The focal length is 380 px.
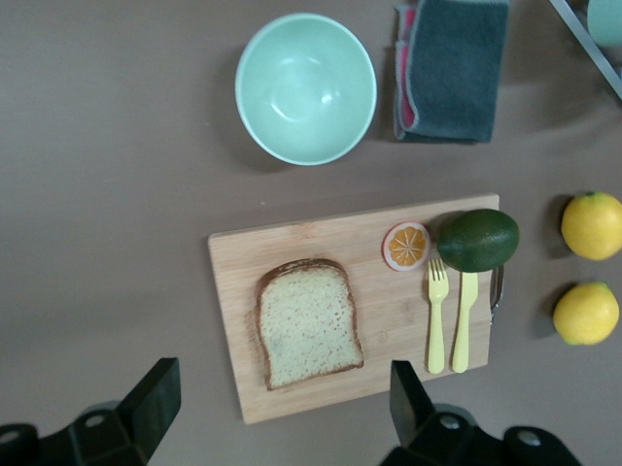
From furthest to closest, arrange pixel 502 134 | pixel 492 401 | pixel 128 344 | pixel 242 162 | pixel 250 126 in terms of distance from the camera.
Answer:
pixel 492 401 → pixel 502 134 → pixel 128 344 → pixel 242 162 → pixel 250 126

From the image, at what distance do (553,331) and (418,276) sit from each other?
0.840 feet

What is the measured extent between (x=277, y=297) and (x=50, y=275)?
0.222 m

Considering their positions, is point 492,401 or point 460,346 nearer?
point 460,346

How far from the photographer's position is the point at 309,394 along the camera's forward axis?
1.499ft

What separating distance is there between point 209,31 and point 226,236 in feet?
0.621

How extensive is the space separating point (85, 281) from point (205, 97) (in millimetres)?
216

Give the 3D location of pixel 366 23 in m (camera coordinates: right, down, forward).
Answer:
(0.052, -0.204, 0.361)

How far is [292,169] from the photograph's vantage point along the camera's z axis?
38.6 centimetres

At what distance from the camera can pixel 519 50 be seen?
402 mm

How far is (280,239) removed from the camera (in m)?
0.392

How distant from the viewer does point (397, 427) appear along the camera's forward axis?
135 mm

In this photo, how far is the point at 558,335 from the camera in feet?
1.763

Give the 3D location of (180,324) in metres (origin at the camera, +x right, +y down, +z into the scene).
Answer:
(-0.144, 0.098, 0.407)

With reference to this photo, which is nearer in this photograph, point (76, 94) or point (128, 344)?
point (76, 94)

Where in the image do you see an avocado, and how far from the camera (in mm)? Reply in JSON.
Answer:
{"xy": [476, 241], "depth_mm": 377}

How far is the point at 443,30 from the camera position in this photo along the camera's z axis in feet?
1.191

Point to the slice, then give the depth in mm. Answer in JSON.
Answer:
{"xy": [308, 322], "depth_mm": 413}

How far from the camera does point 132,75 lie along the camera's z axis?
330 mm
